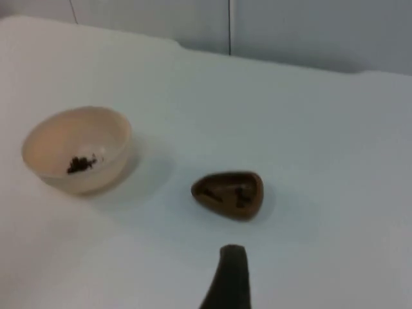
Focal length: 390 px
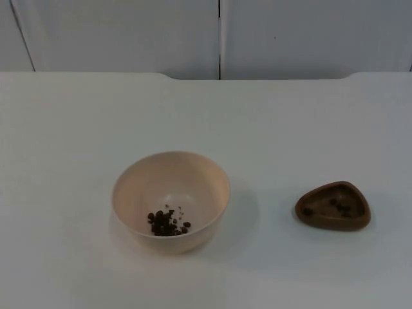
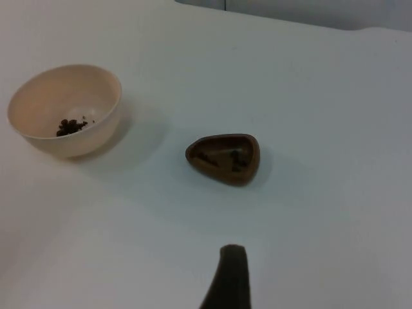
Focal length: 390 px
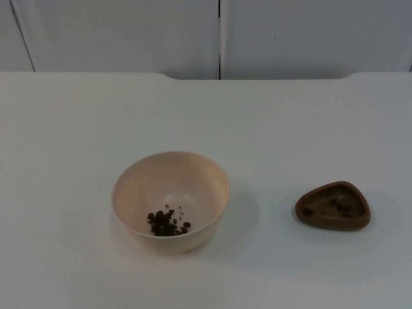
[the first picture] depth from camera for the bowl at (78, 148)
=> 0.597 m
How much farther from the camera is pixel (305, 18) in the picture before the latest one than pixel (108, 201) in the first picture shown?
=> 0.201 m
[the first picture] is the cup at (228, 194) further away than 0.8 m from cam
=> no
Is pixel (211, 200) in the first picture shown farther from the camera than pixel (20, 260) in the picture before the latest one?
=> yes
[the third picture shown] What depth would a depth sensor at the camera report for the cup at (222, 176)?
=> 0.480 m
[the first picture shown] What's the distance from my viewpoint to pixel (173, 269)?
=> 0.455 m
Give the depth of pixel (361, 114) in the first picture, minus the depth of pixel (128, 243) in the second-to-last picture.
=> 0.197 m
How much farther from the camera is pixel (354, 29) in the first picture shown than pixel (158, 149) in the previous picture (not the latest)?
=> 0.153 m
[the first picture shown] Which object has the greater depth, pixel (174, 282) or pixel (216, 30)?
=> pixel (216, 30)
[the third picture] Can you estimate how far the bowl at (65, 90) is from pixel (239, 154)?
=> 0.268 m
